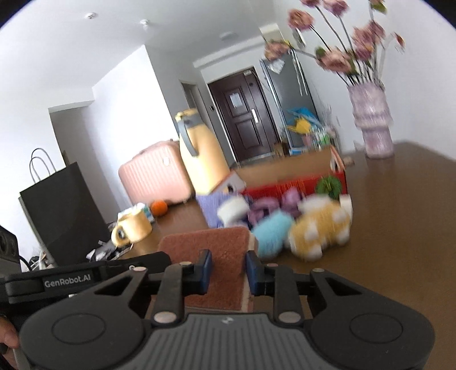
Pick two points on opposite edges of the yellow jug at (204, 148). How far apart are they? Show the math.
True span ≈ 13.1 cm
Edges: (182, 157), (218, 143)
Apparent span = √((218 − 182)² + (157 − 143)²) = 39 px
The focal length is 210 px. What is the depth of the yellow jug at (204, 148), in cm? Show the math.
Depth = focal length × true span / apparent span = 210 × 13.1 / 39 = 70.5 cm
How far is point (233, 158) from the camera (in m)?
5.092
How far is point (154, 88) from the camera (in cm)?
265.3
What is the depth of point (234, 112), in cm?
468.8
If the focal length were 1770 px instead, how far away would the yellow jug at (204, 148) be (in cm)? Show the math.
Depth = focal length × true span / apparent span = 1770 × 13.1 / 39 = 594.5 cm
